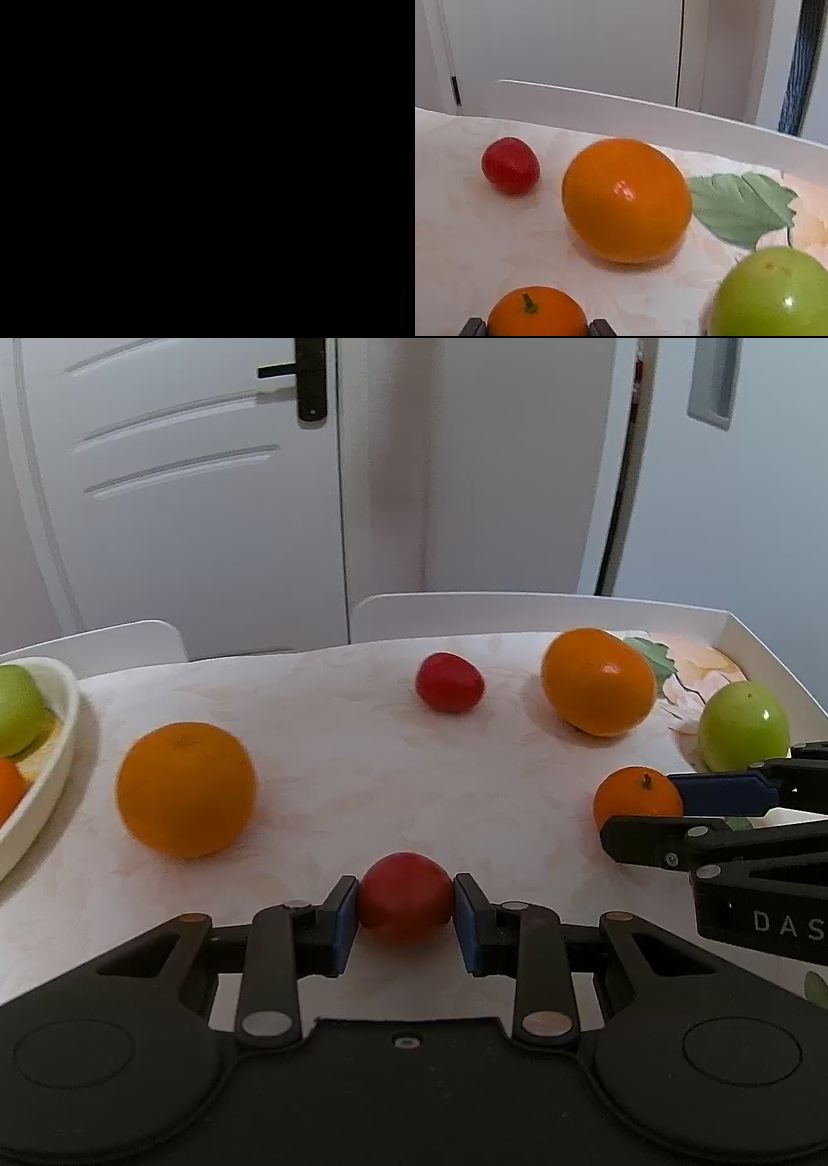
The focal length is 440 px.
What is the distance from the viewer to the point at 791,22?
266 millimetres

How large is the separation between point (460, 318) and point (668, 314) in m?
0.09

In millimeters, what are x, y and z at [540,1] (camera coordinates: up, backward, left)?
(470, -1152, 207)

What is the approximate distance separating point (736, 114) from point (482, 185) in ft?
3.34

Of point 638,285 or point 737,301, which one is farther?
point 638,285

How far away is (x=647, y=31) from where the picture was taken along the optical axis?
3.654ft

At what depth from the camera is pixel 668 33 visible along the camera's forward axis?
43.23 inches

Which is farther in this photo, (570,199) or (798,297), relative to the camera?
(570,199)

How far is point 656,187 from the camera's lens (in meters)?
0.18

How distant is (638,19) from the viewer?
3.607 feet

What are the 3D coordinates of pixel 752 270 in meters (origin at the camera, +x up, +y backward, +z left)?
(-0.034, -0.146, -0.047)

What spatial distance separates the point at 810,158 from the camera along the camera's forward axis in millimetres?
232

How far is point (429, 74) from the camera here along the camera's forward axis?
1.36 meters

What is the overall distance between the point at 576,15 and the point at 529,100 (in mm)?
948

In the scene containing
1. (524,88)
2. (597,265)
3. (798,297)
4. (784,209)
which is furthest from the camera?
(524,88)

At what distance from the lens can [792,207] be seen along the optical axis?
0.23m

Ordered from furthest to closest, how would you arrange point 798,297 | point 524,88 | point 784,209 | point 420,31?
point 420,31 → point 524,88 → point 784,209 → point 798,297

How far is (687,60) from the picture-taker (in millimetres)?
1121

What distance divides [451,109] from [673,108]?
1387 millimetres

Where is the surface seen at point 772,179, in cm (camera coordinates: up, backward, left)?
(-0.5, -23.8, -8.6)

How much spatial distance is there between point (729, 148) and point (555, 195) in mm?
103

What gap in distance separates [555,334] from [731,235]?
126 mm

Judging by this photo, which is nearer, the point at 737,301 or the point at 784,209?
the point at 737,301
